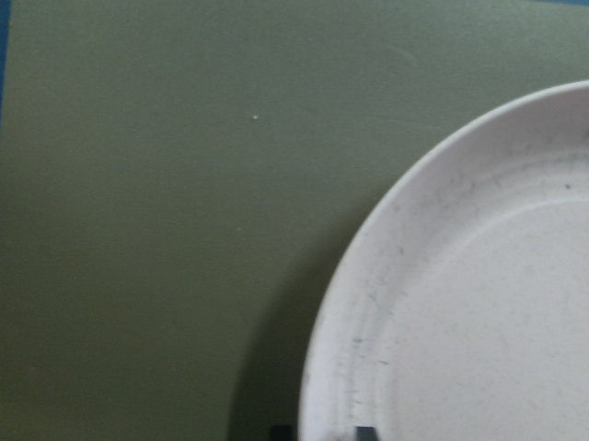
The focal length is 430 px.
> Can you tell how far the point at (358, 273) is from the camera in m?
0.146 m
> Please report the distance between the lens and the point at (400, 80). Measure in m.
0.171 m
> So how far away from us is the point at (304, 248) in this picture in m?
0.166 m
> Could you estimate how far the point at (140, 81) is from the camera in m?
0.164 m
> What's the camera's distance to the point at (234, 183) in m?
0.165 m
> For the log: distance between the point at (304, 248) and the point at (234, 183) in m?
0.037 m
